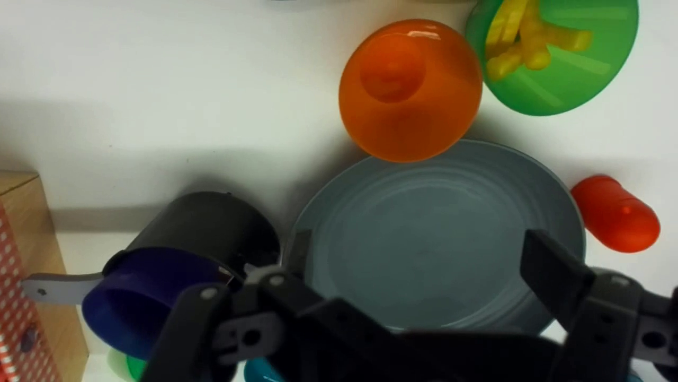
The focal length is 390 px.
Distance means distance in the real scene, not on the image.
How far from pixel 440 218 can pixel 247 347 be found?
25.3 cm

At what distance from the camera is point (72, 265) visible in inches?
14.39

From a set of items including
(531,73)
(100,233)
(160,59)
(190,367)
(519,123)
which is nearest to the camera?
(190,367)

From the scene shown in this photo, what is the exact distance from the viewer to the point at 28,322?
0.301m

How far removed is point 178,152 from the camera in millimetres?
312

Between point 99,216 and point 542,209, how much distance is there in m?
0.378

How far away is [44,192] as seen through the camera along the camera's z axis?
12.95 inches

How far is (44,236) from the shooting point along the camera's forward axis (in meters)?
0.327

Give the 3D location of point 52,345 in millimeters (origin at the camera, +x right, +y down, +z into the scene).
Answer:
(-250, 133, 337)

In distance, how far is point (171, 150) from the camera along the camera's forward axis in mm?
312

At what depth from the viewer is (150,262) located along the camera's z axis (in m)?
0.256

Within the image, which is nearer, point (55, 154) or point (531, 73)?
point (531, 73)

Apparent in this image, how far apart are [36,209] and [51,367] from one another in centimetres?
13.9

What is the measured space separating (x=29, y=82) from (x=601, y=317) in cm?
36.6

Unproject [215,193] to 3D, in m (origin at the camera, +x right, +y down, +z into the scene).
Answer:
(-0.100, 0.001, 0.312)

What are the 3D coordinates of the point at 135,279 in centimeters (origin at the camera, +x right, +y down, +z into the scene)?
(-12.7, 5.4, 24.1)

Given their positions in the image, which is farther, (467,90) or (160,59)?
(160,59)

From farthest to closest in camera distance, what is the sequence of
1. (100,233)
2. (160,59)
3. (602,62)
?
(100,233), (160,59), (602,62)

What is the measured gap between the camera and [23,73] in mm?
283

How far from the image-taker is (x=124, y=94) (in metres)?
0.290

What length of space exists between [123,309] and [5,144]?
16.5cm

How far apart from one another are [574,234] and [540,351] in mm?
264

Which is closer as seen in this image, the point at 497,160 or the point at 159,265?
the point at 159,265
